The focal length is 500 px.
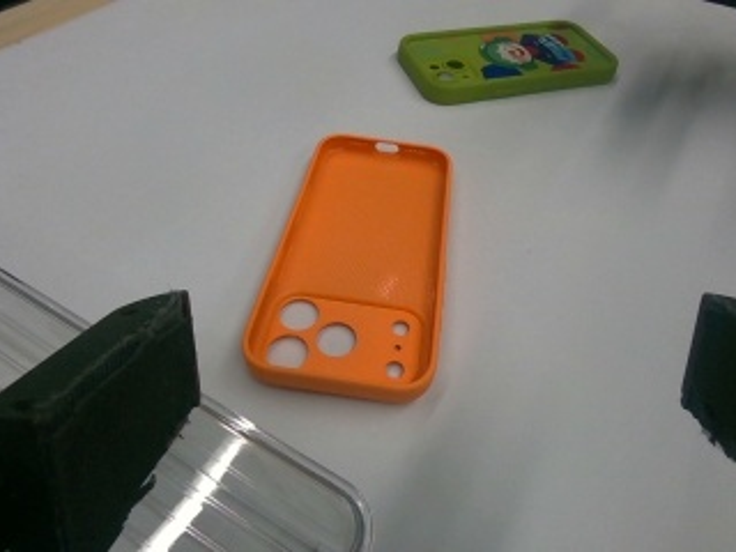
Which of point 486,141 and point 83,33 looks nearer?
point 486,141

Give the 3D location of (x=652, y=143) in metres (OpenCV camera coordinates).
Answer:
(0.183, -0.085, 0.310)

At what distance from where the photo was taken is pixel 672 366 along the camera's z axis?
0.209m

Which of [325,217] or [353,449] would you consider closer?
[353,449]

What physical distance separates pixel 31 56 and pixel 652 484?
0.427m

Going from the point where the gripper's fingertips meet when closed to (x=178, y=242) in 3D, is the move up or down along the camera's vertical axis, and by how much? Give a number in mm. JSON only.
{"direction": "up", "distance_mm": 23}

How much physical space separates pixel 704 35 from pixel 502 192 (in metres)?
0.297

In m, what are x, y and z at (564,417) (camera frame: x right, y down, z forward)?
(0.078, 0.056, 0.193)

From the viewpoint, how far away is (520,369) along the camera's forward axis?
0.205m

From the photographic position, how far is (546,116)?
32.2cm

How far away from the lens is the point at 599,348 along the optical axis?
0.700 feet

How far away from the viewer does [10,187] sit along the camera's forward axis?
261 millimetres

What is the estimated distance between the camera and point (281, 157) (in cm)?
28.4

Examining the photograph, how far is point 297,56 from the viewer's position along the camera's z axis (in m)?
0.355

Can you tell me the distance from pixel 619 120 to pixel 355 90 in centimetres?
17.8

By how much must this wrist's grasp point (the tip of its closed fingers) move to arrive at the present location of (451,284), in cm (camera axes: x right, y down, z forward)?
(2.4, -0.4, 11.9)

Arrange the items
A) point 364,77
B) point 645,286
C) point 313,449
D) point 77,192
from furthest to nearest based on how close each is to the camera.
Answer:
point 364,77 > point 77,192 > point 645,286 > point 313,449

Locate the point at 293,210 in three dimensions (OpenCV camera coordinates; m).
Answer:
(-0.036, -0.032, 0.247)

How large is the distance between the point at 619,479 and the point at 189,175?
24.6cm

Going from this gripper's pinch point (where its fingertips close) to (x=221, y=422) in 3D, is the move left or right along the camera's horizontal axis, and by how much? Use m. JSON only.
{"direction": "left", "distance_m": 0.070}

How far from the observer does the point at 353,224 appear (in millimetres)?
251

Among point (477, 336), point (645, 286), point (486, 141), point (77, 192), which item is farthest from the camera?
point (486, 141)

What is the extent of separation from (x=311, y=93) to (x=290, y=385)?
207 millimetres

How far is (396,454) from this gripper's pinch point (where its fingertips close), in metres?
0.091

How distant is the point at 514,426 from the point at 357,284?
90mm

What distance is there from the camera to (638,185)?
0.284m

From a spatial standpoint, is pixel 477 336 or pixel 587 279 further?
pixel 587 279
